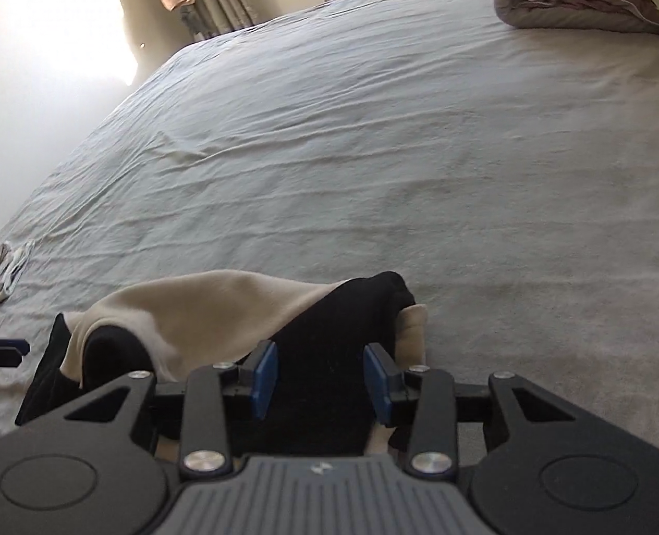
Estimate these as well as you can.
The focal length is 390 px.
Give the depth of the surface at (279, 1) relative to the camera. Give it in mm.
2145
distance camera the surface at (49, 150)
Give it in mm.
1533
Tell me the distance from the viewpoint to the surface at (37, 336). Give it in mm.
407
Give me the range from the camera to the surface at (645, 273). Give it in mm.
197
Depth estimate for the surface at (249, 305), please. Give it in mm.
241
